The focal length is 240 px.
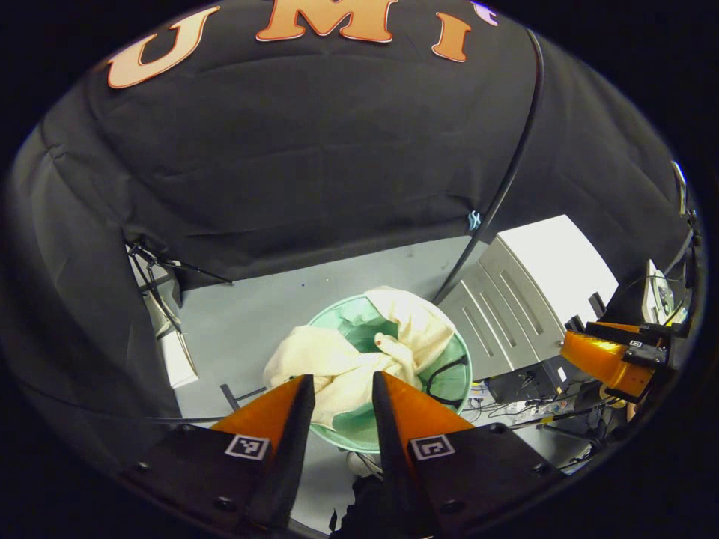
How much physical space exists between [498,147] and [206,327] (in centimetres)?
140.9

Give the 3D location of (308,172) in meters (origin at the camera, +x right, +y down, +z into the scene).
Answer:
(-0.158, -0.351, 0.691)

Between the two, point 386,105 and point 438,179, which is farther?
point 438,179

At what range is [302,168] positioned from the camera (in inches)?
26.52

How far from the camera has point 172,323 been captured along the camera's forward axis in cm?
73.9

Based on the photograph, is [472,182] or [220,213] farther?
[472,182]

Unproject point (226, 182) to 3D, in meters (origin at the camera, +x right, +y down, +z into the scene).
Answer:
(-0.408, -0.312, 0.614)

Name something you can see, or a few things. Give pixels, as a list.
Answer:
- green laundry hamper [452, 374]
- cream clothes [355, 352]

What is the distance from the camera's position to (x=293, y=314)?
2.916 feet

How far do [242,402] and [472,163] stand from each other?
128.5 cm

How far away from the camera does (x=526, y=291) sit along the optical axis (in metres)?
0.475

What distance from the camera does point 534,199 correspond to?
97.0 centimetres

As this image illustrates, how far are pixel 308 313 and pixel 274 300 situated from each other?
0.155m

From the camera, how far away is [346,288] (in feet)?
3.222

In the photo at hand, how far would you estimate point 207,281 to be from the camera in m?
0.903

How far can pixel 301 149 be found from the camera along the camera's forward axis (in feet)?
2.021

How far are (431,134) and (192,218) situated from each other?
2.840ft

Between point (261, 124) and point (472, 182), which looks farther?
point (472, 182)
